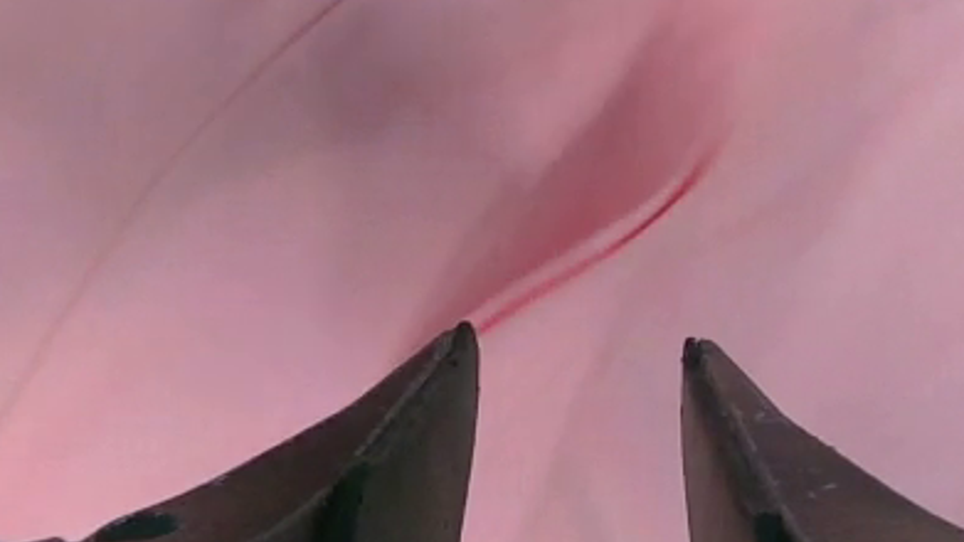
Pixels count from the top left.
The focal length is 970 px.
The pink cloth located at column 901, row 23, relative to the gripper: left side or right side? -> Right
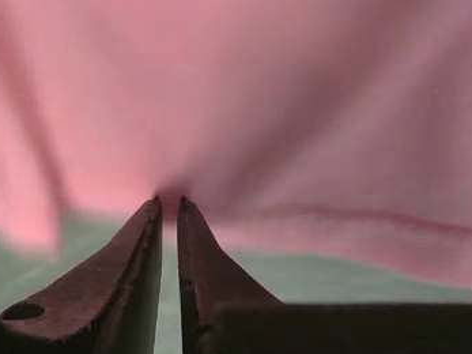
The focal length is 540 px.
The pink cloth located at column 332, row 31, relative to the gripper: left side or right side? -> Right
